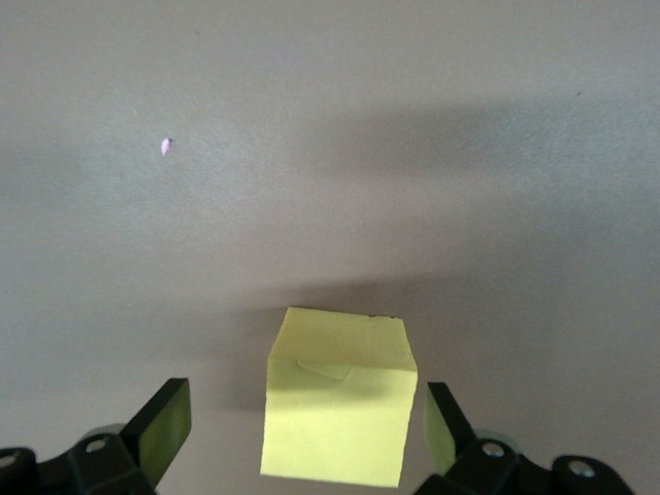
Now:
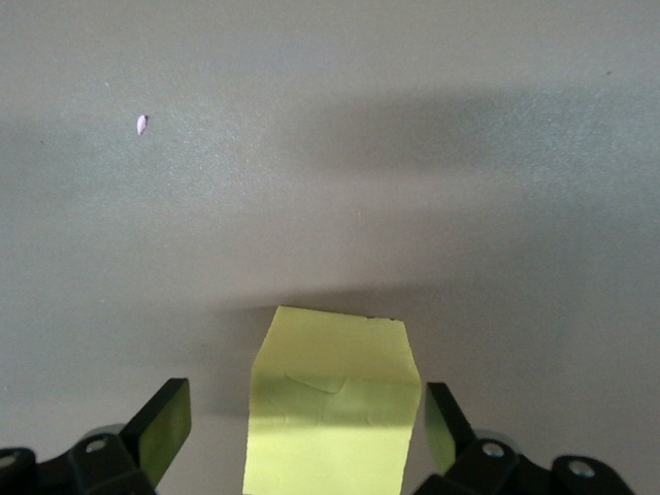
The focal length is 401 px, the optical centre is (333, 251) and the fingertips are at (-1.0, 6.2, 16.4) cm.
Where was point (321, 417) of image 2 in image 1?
[330, 402]
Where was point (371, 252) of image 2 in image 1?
[372, 256]
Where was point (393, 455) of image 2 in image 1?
[394, 436]
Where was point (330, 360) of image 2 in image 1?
[337, 352]
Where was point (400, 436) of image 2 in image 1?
[400, 418]
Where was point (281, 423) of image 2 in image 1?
[294, 409]
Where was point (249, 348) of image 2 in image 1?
[263, 345]
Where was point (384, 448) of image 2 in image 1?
[385, 429]
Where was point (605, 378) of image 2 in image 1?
[591, 370]
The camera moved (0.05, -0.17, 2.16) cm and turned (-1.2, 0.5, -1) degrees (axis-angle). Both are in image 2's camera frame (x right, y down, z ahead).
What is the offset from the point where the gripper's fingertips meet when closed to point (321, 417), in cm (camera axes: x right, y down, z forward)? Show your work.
Match in image 1: (330, 402)
Lens distortion: small
Corrected for the turn = (330, 402) rotated by (1.2, -0.5, 1) degrees = (324, 392)
Parallax in y = 392 - 417 = -25 px
Pixels from centre = 392 - 251 = 141 px
Depth = (focal length · move down - pixels from centre · move ahead) / parallax = (401 · (-0.17) - 141 · 2.16) / (-25) = (-68.17 - 304.56) / (-25) = -372.73 / (-25) = 14.9 cm
Right of the camera = (x - centre x) · depth / focal length = (321 - 333) · 14.9 / 401 = -0.4 cm
Down from the camera = (y - centre y) · depth / focal length = (417 - 251) · 14.9 / 401 = 6.2 cm
Offset = (right, down, depth) - fingertips = (-0.4, 6.2, 14.9) - (-1.0, 6.2, 16.4) = (0.6, 0.0, -1.5) cm
Between the fingers? yes
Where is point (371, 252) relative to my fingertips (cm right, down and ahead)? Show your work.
Match in image 1: (372, 256)
Lens distortion: small
Corrected for the turn = (372, 256) rotated by (1.2, -0.5, 1) degrees = (368, 248)
Parallax in y = 248 - 252 = -4 px, too small to triangulate
Depth ≈ 19.6 cm
Right of the camera = (x - centre x) · depth / focal length = (371 - 333) · 19.6 / 401 = 1.9 cm
Down from the camera = (y - centre y) · depth / focal length = (252 - 251) · 19.6 / 401 = 0.0 cm
Offset = (right, down, depth) - fingertips = (1.9, 0.0, 19.6) - (-1.0, 6.2, 16.4) = (2.9, -6.2, 3.2) cm
Between the fingers? no
